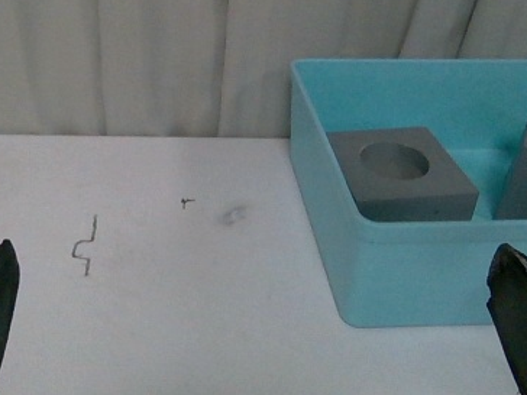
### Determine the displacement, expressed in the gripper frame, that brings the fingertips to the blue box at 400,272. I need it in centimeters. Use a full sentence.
Relative to the jaws and in their own frame, the blue box at 400,272 is 12.5 centimetres right, 19.1 centimetres down and 19.2 centimetres forward.

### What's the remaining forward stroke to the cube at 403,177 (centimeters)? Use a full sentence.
The approach depth from the fingertips to the cube at 403,177 is about 28.4 centimetres.

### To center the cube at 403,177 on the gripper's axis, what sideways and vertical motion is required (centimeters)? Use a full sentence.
Aligning the claw with the cube at 403,177 in the gripper's own frame takes 15.4 centimetres right and 18.2 centimetres down.

